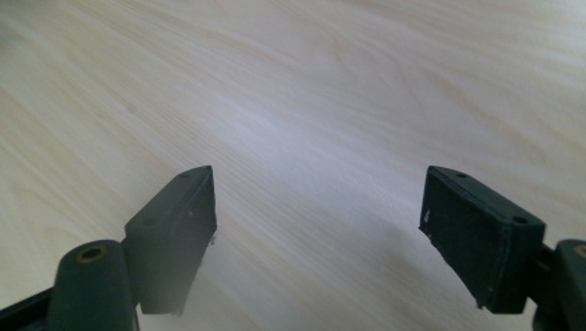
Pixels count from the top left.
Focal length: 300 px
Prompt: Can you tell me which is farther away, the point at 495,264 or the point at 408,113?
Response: the point at 408,113

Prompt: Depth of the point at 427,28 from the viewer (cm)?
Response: 17.2 centimeters

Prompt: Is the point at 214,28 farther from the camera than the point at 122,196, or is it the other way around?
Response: the point at 214,28

